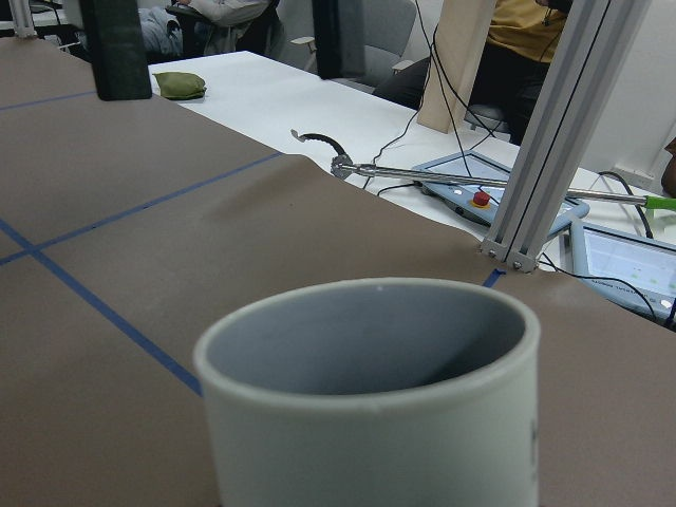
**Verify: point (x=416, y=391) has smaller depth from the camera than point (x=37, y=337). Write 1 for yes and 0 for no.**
1

